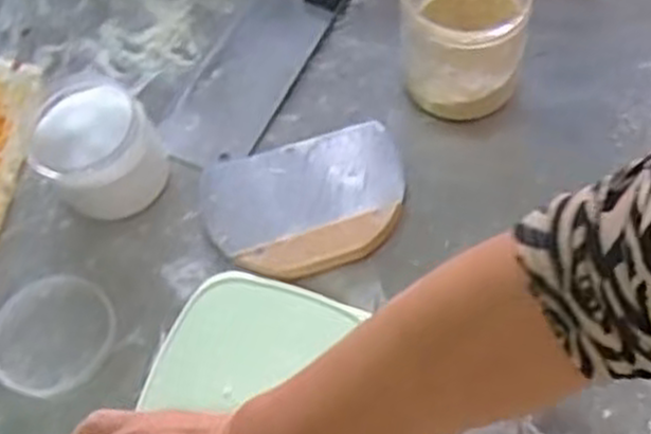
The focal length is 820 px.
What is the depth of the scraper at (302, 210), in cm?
63.8
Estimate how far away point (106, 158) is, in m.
0.583
